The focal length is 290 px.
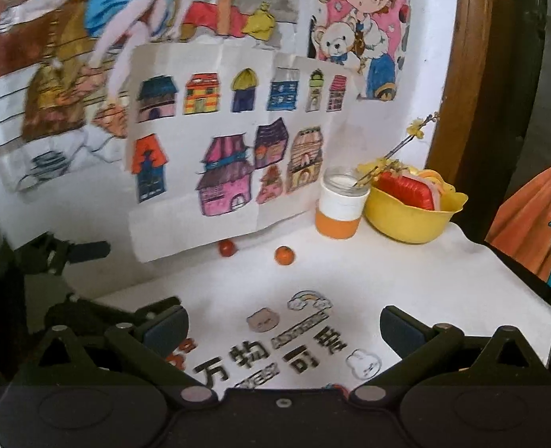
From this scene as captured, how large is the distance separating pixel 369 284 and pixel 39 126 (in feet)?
1.527

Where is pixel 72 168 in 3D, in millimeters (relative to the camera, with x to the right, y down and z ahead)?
(-214, -61, 257)

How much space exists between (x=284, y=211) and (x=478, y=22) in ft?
1.809

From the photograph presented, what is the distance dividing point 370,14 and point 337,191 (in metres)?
0.312

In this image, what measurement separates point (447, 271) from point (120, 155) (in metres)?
0.522

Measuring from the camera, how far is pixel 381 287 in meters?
0.417

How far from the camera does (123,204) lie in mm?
315

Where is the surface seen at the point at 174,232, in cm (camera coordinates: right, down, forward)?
(-12.9, 1.0, 36.6)

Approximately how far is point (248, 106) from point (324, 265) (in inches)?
10.14

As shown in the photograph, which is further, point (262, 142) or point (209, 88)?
point (262, 142)

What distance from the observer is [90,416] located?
40mm

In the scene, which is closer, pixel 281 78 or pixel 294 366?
pixel 294 366

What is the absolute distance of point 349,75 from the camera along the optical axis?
1.381 feet

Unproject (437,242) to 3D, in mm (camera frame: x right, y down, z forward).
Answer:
(318, 35, 524)

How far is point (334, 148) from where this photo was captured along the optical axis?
1.606ft

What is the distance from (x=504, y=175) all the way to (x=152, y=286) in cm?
84.0

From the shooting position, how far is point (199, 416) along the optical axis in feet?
0.155

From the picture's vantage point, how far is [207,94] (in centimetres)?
30.4

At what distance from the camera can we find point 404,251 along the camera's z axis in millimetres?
495

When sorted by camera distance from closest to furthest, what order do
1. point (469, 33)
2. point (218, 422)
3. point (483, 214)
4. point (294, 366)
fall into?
point (218, 422) → point (294, 366) → point (469, 33) → point (483, 214)

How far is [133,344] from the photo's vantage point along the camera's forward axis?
74 mm

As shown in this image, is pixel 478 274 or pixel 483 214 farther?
pixel 483 214

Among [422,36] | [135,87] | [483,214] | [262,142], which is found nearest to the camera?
[135,87]
